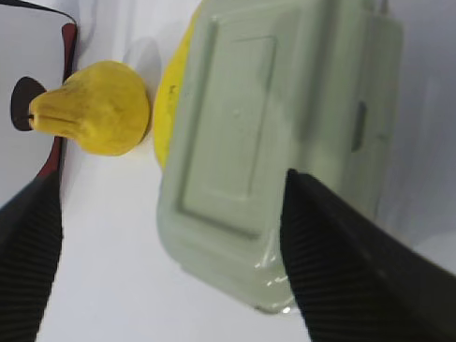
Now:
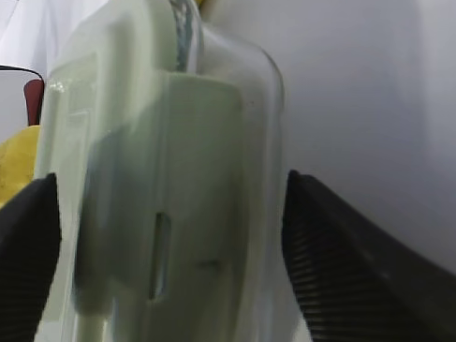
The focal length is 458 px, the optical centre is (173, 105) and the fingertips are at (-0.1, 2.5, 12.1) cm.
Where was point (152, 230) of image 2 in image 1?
[355, 112]
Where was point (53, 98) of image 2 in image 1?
[213, 30]
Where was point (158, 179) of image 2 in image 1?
[361, 81]
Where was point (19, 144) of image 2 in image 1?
[101, 72]
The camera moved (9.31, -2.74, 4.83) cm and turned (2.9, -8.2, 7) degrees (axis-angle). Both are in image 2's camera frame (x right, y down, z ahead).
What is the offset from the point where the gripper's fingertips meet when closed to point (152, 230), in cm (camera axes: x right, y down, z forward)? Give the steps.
Match in image 1: (355, 112)
Lens distortion: small
With the camera's turn undone = (355, 112) rotated by (-2.9, 8.2, -7) degrees = (437, 108)
Shift in x = 437 - 152 = 285 px
Pixels from centre = 437 - 173 = 264 px
Depth = (focal length · move right - pixels from centre · move ahead) / shift = (458 · 9.31 - 264 · 4.83) / 285 = (4263.98 - 1275.12) / 285 = 2988.86 / 285 = 10.5 cm
Right of the camera = (x - centre x) · depth / focal length = (152 - 173) · 10.5 / 458 = -0.5 cm
Down from the camera = (y - centre y) · depth / focal length = (230 - 105) · 10.5 / 458 = 2.9 cm
Offset = (right, down, depth) - fingertips = (-0.5, 2.9, 10.5) - (-0.1, 2.5, 12.1) = (-0.4, 0.4, -1.6) cm
If I closed now, would that point be between the fingertips? yes
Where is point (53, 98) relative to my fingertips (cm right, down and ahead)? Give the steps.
Match in image 1: (213, 30)
Lens distortion: small
With the camera's turn undone = (213, 30) rotated by (-2.9, 8.2, -7) degrees = (271, 44)
Shift in x = 271 - 53 = 218 px
Pixels from centre = 271 - 173 = 98 px
Depth = (focal length · move right - pixels from centre · move ahead) / shift = (458 · 9.31 - 98 · 4.83) / 218 = (4263.98 - 473.34) / 218 = 3790.64 / 218 = 17.4 cm
Right of the camera = (x - centre x) · depth / focal length = (53 - 173) · 17.4 / 458 = -4.6 cm
Down from the camera = (y - centre y) · depth / focal length = (98 - 105) · 17.4 / 458 = -0.3 cm
Offset = (right, down, depth) - fingertips = (-4.6, -0.3, 17.4) - (-0.1, 2.5, 12.1) = (-4.5, -2.8, 5.3) cm
If I closed now, would that point be between the fingertips? no
